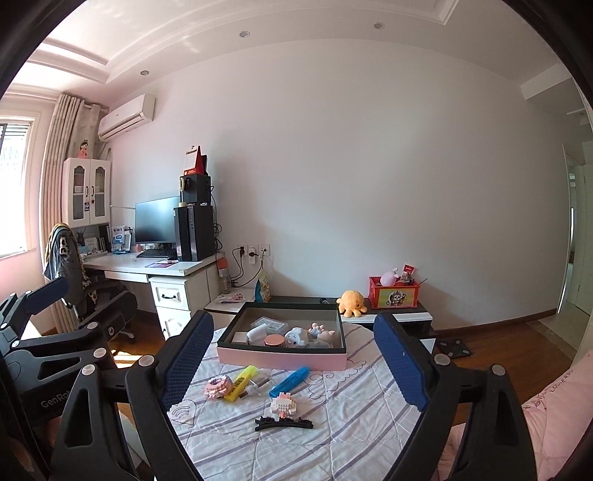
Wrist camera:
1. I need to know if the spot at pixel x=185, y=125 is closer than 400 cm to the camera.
yes
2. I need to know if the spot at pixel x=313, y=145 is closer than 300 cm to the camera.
yes
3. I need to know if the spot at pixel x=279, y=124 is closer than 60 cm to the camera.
no
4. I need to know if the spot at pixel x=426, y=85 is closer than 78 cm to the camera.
no
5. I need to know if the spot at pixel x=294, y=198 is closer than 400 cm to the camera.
yes
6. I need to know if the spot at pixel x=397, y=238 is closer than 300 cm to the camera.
yes
